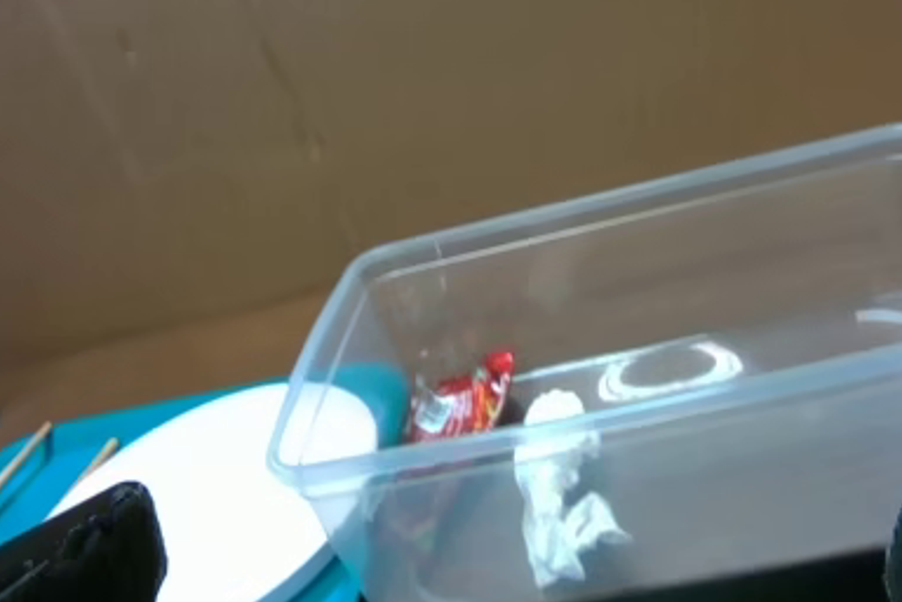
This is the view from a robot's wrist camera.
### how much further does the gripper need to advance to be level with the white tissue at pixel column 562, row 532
14.3 centimeters from the fingertips.

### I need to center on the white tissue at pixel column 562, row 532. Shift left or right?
Right, judging by the image.

